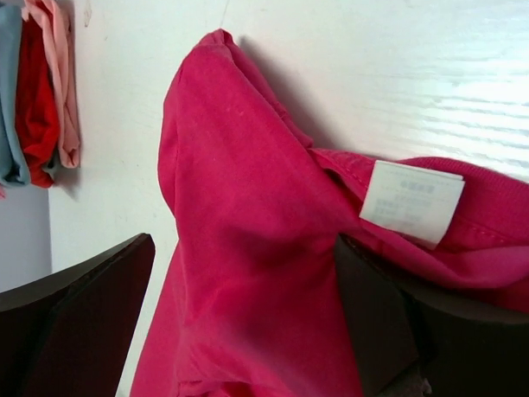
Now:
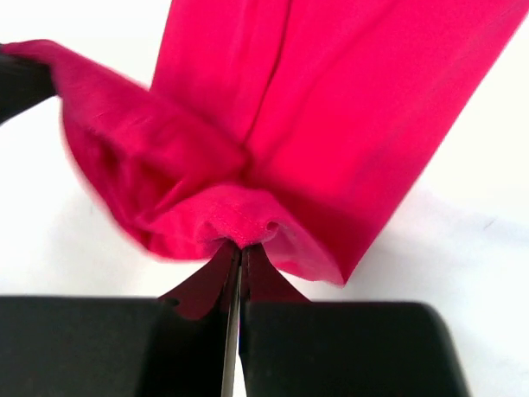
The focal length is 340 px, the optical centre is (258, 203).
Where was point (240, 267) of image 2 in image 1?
on the gripper
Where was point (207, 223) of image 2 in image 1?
moved
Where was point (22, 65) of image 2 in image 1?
moved
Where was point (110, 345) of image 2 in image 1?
on the gripper
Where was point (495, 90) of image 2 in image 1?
out of view
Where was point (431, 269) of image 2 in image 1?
out of view
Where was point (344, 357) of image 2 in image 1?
on the gripper
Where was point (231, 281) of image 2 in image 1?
on the gripper
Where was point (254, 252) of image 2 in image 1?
on the gripper
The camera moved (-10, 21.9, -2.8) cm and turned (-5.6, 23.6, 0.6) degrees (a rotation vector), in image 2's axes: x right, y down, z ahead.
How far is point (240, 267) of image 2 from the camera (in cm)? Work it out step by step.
In image 1: it moves with the camera, so can't triangulate
Depth ≈ 10.5 cm
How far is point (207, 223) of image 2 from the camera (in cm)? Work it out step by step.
In image 1: it moved, so can't triangulate
Depth ≈ 13.1 cm
